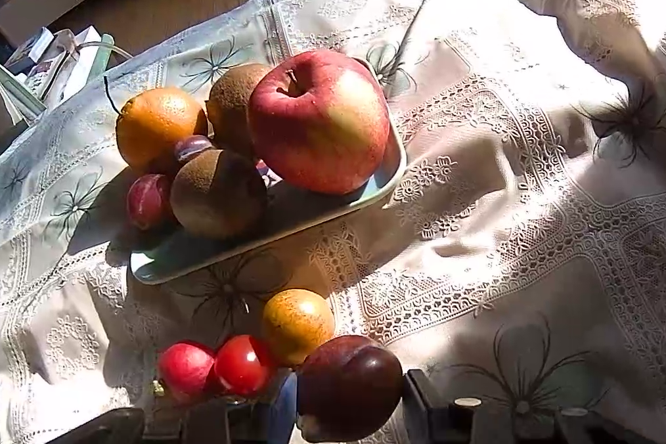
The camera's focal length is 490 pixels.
Q1. From this view, does the big red apple at column 316, row 115 appear wider than 0.03 m? Format: JSON
A1. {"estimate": true}

Q2. vertically in the picture, does the big red apple at column 316, row 115 go down or up to reach the tray at column 291, row 211? Format: JSON
A2. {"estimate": "down"}

Q3. For a robot that picked up the small orange fruit at column 156, row 119, which way would it carry it to reach the tray at column 291, row 211, left or right in the frame? Format: JSON
A3. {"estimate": "right"}

Q4. Getting the small orange fruit at column 156, row 119 to the big red apple at column 316, row 115 means moving it which way on screen, right or left? Format: JSON
A4. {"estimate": "right"}

Q5. What should the robot do to move the big red apple at column 316, row 115 to where the cherry tomato at column 244, row 364 is? Give the distances along the camera's left/right, up/down and forward/back. I need it in metres. Use signs: + is right and up and forward. Format: JSON
A5. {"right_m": -0.038, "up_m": -0.122, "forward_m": 0.014}

Q6. In the image, to move the cherry tomato at column 244, row 364 to the small orange fruit at column 156, row 119, is the direction down or up? Format: JSON
A6. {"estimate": "up"}

